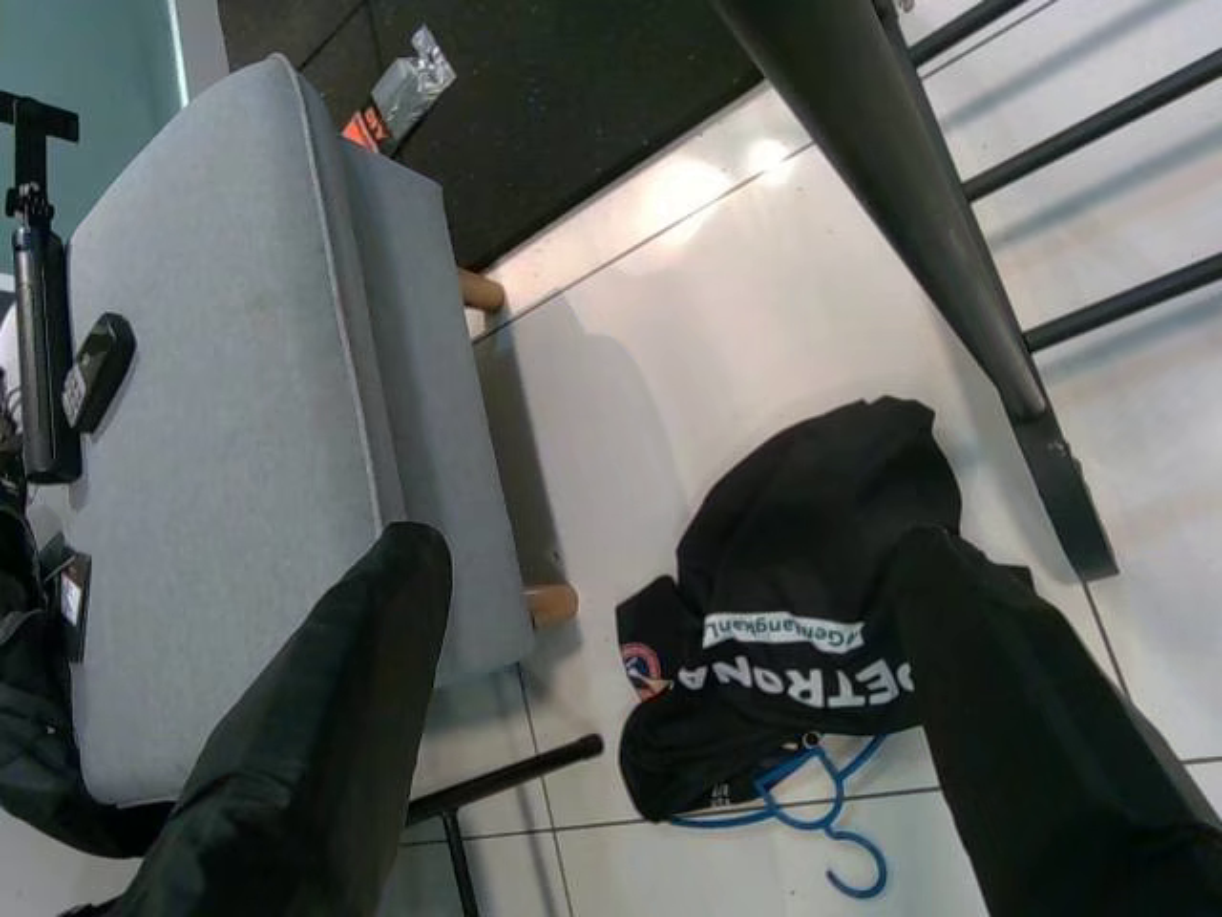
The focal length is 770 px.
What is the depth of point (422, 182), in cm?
70.4
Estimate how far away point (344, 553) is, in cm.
51.0
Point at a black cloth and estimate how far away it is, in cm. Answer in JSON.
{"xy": [770, 648], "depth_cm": 62.1}
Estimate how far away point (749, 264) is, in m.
0.708
